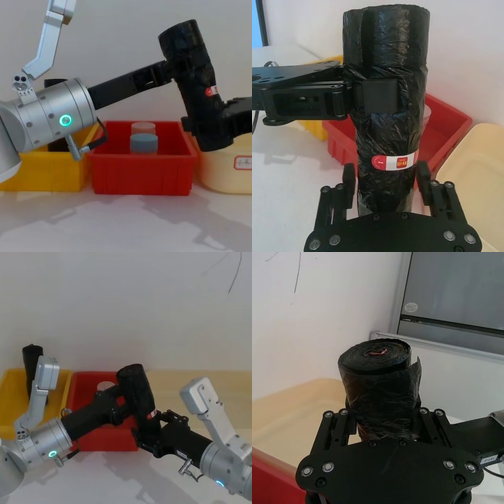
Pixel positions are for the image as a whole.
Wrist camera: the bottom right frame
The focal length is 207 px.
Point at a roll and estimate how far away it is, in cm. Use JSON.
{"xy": [378, 388], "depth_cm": 14.6}
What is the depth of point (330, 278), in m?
0.530
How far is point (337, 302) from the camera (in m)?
0.588
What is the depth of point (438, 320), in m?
1.012
